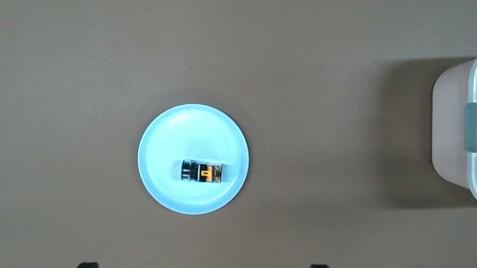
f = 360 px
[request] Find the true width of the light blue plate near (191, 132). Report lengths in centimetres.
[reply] 18.5 centimetres
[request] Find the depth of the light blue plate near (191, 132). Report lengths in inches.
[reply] 24.0 inches
